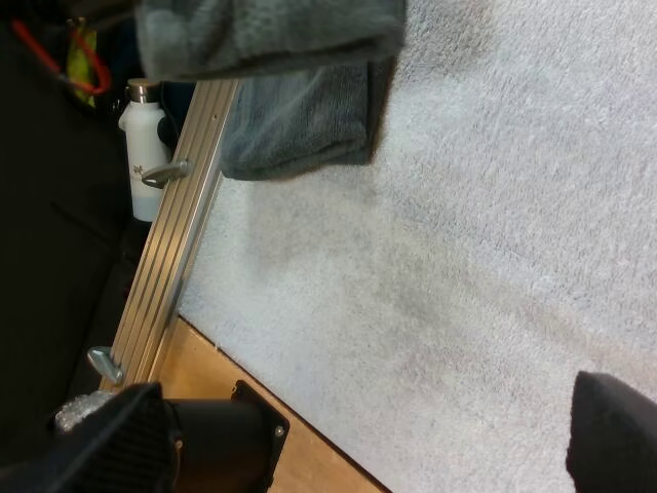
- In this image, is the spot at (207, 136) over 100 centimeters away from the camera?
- No
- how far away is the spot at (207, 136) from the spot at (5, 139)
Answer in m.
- Somewhere around 0.662 meters.
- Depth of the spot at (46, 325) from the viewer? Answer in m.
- Looks like 1.238 meters.
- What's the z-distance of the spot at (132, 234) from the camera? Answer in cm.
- 128.4 centimeters from the camera.
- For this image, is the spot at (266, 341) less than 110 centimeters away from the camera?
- Yes
